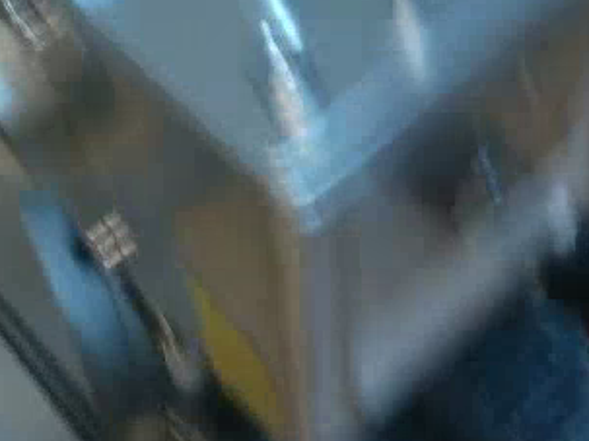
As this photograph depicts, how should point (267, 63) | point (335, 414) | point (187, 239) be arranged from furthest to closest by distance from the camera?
point (335, 414)
point (187, 239)
point (267, 63)

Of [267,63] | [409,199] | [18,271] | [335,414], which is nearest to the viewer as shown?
[267,63]

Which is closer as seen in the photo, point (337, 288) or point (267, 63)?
point (267, 63)

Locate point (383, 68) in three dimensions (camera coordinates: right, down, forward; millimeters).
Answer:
(13, -22, 174)

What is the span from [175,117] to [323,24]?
0.088ft

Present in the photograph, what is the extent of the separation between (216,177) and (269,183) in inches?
0.64

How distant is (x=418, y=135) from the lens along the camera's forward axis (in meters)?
0.186

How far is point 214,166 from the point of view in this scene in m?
0.182

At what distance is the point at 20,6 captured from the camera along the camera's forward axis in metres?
0.213

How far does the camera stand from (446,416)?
1.404ft

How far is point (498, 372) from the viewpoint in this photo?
1.430 ft

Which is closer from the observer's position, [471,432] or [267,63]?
[267,63]

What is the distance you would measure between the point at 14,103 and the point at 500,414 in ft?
0.842

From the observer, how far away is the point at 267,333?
21.9cm

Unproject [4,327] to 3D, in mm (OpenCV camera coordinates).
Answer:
(-113, 42, 460)

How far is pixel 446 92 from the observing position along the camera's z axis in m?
0.184

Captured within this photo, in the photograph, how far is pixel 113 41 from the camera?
18.1cm

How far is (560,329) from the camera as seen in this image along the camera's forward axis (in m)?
0.444

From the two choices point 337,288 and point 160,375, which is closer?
point 337,288

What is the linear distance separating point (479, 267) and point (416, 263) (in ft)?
0.118

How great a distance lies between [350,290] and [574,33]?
0.062 meters

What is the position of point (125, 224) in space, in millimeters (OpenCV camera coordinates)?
(-36, 1, 247)

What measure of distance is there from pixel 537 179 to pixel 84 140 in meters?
0.094
